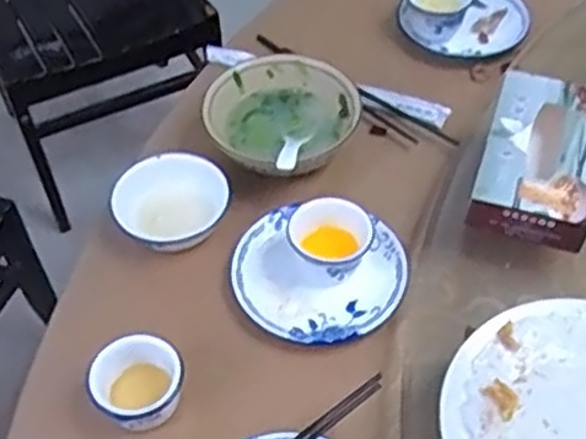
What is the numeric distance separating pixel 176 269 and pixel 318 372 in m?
0.17

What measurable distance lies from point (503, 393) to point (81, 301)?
0.38 meters

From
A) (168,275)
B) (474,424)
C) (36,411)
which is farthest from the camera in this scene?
(168,275)

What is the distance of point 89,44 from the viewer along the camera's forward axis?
69.33 inches

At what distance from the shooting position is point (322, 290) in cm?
73.7

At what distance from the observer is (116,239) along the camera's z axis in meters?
0.77

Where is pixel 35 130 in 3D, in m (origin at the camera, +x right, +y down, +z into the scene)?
(-0.494, -0.170, 1.539)

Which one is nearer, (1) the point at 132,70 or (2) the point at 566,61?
(2) the point at 566,61

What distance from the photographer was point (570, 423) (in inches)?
23.84

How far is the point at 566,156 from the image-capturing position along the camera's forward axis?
2.391 ft

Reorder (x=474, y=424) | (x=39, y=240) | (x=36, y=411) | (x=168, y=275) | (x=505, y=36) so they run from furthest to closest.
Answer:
1. (x=39, y=240)
2. (x=505, y=36)
3. (x=168, y=275)
4. (x=36, y=411)
5. (x=474, y=424)

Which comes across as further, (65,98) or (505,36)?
(65,98)

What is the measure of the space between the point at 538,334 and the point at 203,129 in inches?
16.08

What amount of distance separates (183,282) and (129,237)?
0.240 feet

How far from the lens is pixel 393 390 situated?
2.160 ft

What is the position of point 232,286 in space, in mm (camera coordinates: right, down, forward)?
(-56, 62, 736)

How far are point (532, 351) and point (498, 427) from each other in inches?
3.01

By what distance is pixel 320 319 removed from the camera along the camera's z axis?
722 millimetres

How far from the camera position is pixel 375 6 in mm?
1016

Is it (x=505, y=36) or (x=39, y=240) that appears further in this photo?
(x=39, y=240)

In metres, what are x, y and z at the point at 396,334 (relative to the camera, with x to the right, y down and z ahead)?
(0.091, 0.102, 0.701)

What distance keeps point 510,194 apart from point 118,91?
1.06 metres

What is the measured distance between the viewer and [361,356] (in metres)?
0.69
